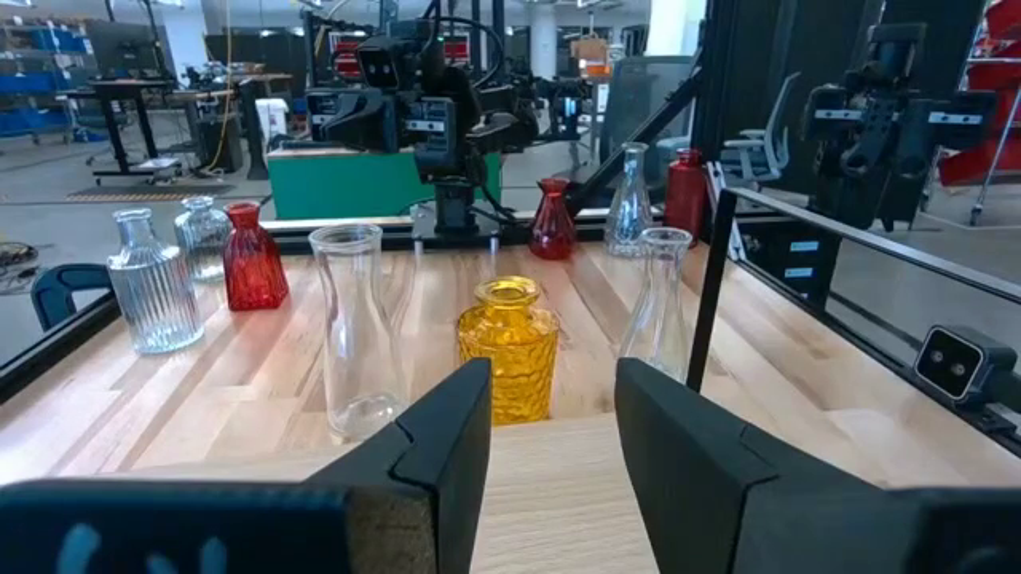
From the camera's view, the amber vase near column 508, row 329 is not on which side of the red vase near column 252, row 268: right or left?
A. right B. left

B. left

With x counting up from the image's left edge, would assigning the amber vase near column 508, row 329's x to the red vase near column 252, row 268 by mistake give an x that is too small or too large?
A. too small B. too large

B. too large

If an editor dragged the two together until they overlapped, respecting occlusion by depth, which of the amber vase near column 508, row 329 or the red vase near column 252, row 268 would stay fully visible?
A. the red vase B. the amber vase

B. the amber vase

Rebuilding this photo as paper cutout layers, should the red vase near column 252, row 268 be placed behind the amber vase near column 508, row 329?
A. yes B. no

A. yes

